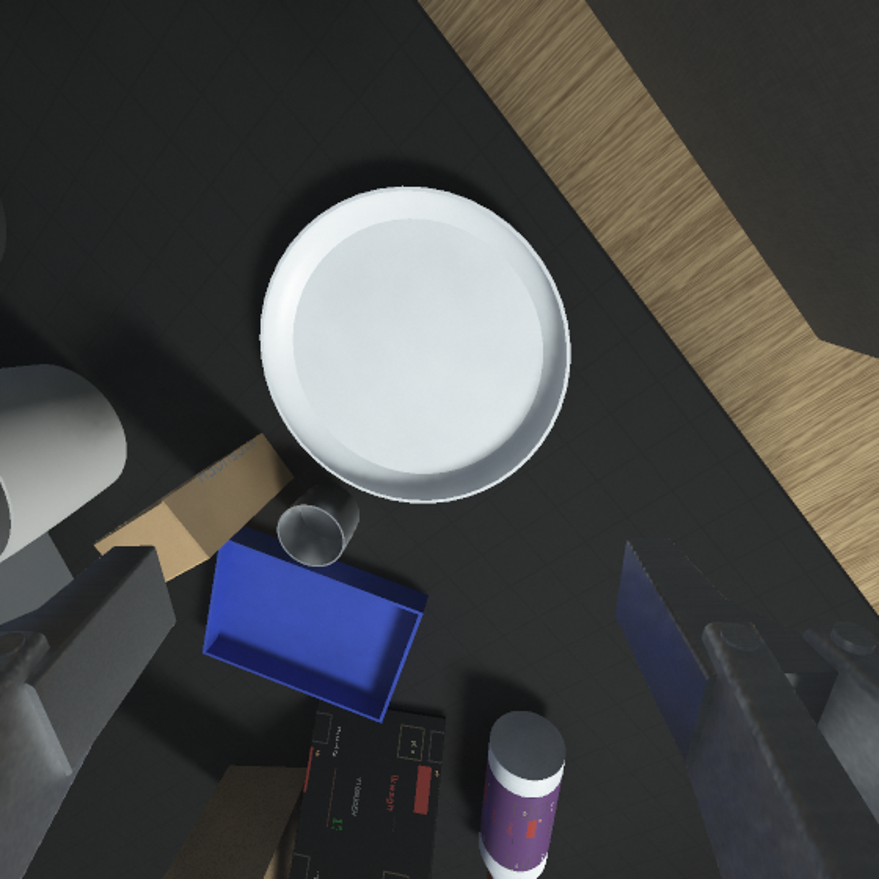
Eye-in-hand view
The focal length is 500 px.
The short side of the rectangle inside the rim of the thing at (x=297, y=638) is 9.8 cm.
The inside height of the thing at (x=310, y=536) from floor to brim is 2.6 cm.
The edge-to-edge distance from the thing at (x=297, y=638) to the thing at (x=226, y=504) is 1.0 cm.
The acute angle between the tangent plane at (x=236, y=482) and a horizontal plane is 90 deg.
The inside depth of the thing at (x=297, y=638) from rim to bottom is 1.5 cm.
